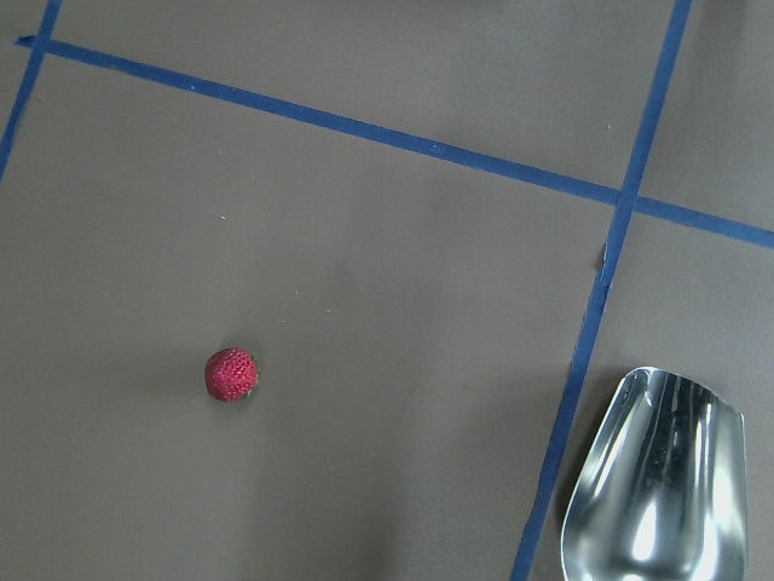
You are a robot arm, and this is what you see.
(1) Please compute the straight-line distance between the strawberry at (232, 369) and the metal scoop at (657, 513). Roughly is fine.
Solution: around 26 cm
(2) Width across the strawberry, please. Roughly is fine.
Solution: around 3 cm
